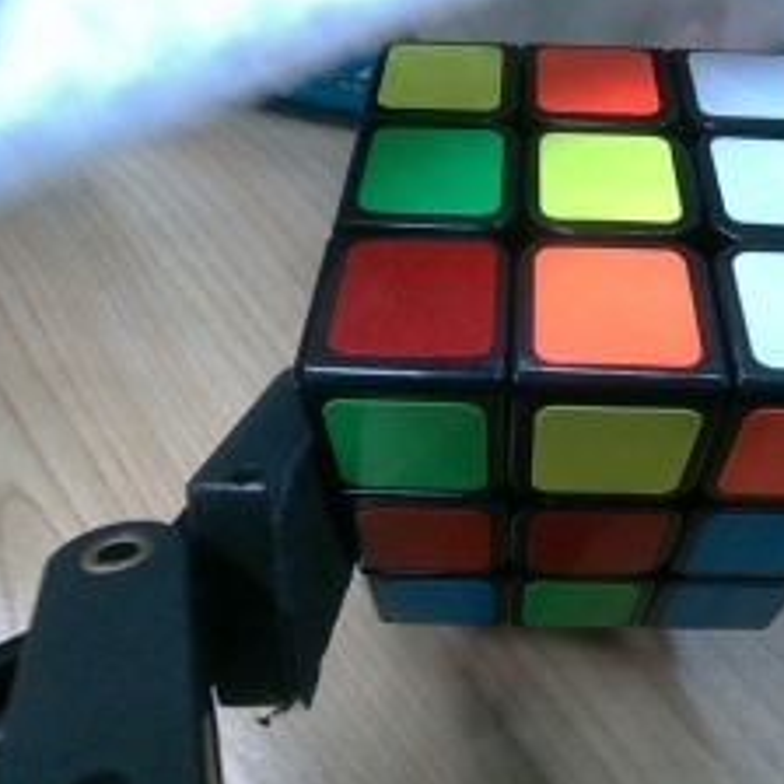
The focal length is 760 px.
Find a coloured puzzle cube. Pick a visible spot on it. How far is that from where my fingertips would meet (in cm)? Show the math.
Where the fingertips would meet: at (562, 432), depth ≈ 11.2 cm
Coloured puzzle cube: at (621, 383), depth ≈ 6.4 cm
Forward = object depth - fingertip depth = 6.4 - 11.2 = -4.8 cm
Right of the fingertips ≈ 0.1 cm
Down from the fingertips ≈ -0.8 cm
Total distance = √(forward² + right² + down²) = √((-4.8)² + 0.1² + (-0.8)²) = 4.9 cm
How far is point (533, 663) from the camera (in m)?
0.128
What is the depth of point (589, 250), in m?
0.071
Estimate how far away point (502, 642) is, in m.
0.130
